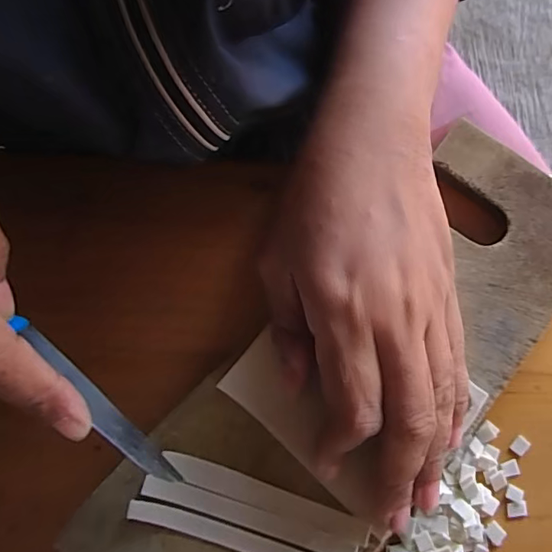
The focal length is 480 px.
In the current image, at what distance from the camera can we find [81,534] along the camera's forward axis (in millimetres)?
213

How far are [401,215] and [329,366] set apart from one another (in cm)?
6.5

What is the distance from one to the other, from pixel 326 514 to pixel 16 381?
0.431ft

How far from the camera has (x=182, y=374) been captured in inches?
9.35

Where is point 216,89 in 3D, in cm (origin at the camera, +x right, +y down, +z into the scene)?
(-2.1, -6.8, 17.1)

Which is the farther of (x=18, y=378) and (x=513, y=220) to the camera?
(x=513, y=220)

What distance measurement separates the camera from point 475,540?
213mm

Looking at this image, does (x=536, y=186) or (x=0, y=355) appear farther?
(x=536, y=186)

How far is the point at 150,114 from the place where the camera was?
17.6 cm

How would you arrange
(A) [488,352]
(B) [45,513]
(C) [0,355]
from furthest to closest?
(B) [45,513]
(A) [488,352]
(C) [0,355]

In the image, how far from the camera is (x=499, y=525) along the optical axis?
213 mm

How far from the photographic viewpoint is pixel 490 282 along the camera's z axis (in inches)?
8.53

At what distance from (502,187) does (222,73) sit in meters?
0.14

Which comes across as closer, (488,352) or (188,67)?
(188,67)

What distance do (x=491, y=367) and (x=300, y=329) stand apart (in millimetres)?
88

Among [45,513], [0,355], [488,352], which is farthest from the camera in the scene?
[45,513]

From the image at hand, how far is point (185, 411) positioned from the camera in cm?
22.1

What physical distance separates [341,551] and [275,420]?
0.187 ft

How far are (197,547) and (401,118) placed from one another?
0.20 meters

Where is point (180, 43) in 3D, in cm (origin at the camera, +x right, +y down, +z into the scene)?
(-3.3, -8.1, 16.2)

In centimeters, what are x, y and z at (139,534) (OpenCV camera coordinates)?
(-5.6, 10.7, 21.3)

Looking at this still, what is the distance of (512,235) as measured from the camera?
219 millimetres

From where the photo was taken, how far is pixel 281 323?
0.21m
